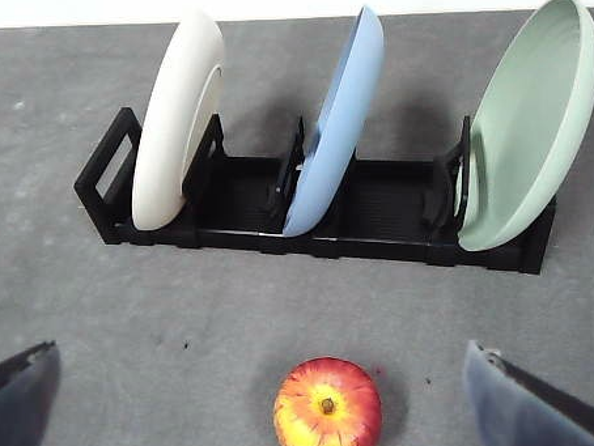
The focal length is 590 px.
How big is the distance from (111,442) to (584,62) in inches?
16.31

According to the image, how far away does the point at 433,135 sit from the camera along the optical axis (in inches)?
24.59

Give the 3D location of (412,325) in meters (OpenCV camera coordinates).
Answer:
(0.092, 0.082, 0.472)

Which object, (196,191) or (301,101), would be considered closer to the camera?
(196,191)

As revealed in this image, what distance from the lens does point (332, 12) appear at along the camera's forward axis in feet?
2.675

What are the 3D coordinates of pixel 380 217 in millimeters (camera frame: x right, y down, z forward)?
(77, -5, 550)

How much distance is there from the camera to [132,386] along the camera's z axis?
46.4 cm

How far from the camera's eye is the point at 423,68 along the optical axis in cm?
70.2

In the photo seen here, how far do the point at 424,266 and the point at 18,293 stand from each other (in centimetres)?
37.4

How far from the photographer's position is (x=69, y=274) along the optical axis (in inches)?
21.87

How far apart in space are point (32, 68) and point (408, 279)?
626mm

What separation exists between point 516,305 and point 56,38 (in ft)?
2.456

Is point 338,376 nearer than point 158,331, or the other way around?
point 338,376

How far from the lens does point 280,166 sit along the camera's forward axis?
0.556 m

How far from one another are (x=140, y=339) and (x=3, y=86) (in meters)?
0.498

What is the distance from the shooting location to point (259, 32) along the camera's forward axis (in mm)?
810

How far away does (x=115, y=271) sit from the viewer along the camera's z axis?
0.551 m

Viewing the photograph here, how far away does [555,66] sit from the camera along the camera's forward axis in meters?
0.460

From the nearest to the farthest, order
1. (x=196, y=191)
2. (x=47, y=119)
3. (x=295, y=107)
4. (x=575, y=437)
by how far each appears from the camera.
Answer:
(x=575, y=437), (x=196, y=191), (x=295, y=107), (x=47, y=119)

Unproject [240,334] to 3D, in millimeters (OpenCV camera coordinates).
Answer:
(-47, 93, 486)

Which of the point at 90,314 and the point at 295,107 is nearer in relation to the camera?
the point at 90,314

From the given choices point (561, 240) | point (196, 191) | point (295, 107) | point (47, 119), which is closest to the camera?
point (561, 240)

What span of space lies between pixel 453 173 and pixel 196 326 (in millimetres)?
273
